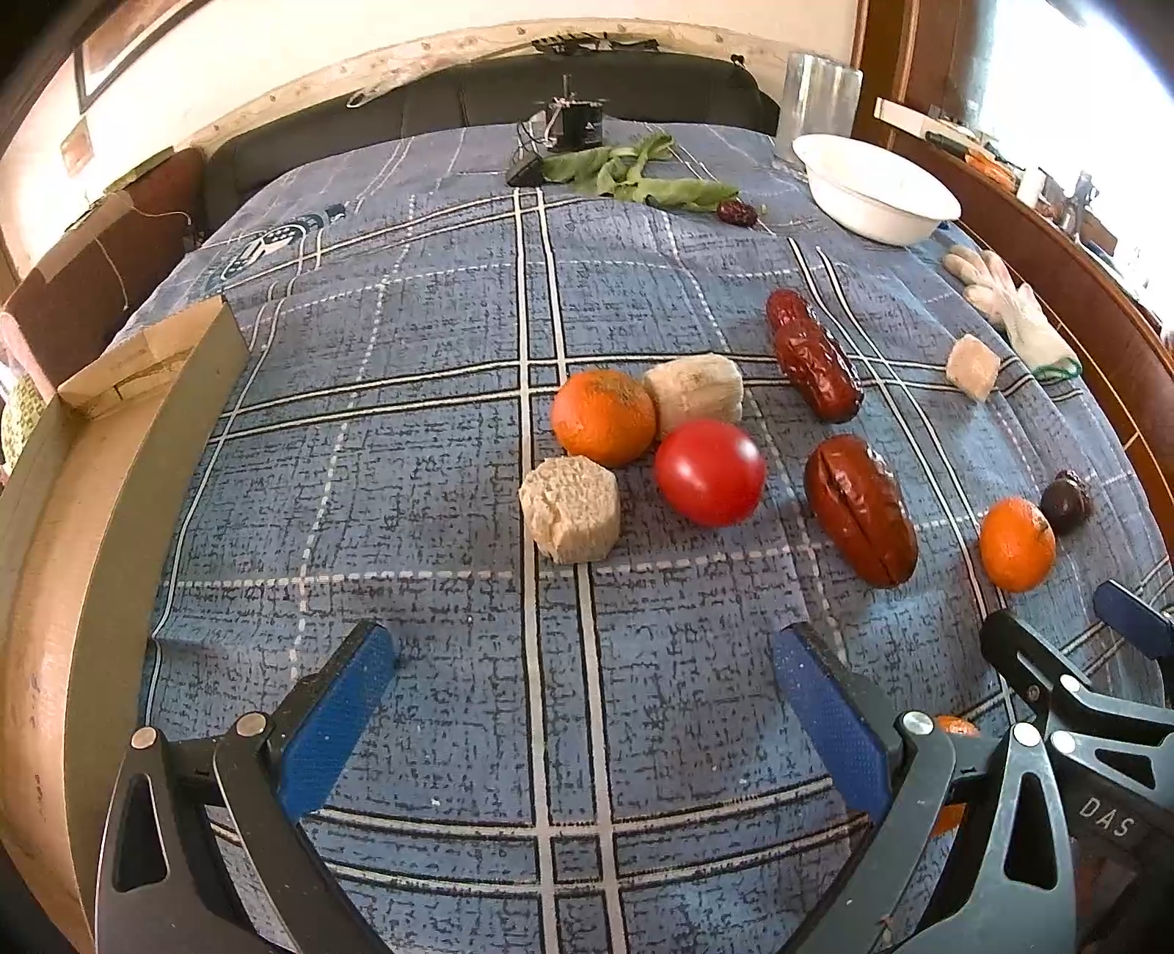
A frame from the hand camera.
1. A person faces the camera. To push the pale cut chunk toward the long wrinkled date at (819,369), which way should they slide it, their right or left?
left
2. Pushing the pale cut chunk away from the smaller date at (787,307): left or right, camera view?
left
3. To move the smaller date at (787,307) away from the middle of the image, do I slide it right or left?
right
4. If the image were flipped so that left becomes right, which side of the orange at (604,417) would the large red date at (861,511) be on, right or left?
left
